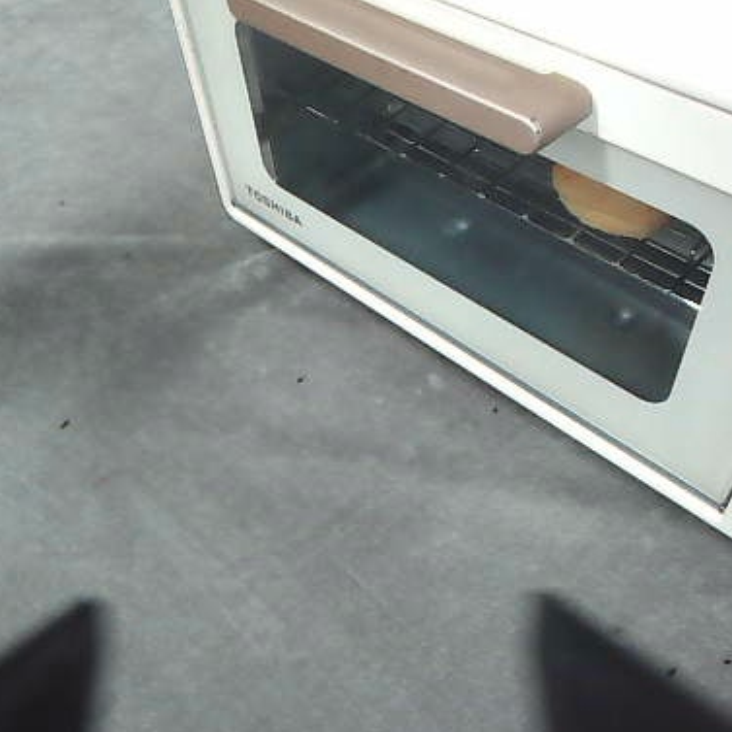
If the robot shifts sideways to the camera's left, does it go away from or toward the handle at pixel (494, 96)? away from
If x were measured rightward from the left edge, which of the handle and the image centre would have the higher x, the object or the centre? the object
